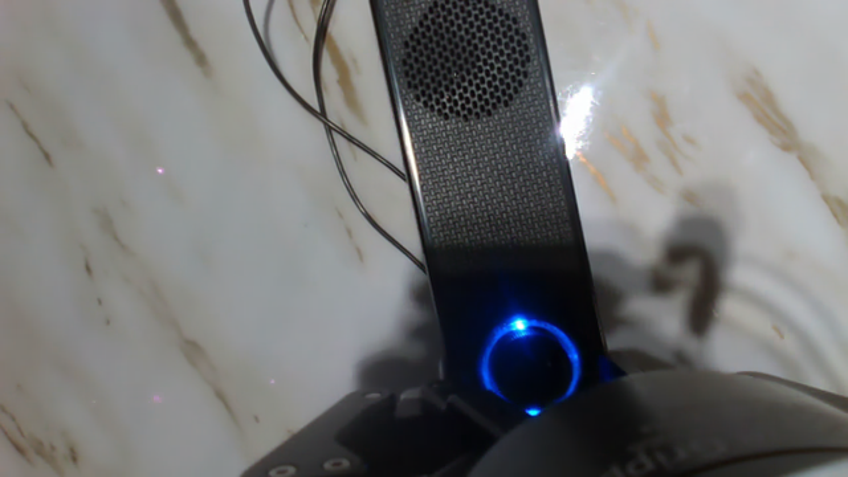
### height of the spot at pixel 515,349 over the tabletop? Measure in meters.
0.058

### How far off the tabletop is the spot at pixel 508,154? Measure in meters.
0.058

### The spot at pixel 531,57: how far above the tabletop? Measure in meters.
0.057

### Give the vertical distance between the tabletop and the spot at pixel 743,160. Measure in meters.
0.000

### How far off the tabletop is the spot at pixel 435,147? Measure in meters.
0.060

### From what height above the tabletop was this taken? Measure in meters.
0.277

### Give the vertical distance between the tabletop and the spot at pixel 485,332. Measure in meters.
0.058

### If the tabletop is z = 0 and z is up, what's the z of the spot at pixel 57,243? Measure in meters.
0.000

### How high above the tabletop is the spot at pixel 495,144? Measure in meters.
0.059

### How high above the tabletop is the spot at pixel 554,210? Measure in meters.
0.058

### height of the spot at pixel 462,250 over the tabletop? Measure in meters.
0.059

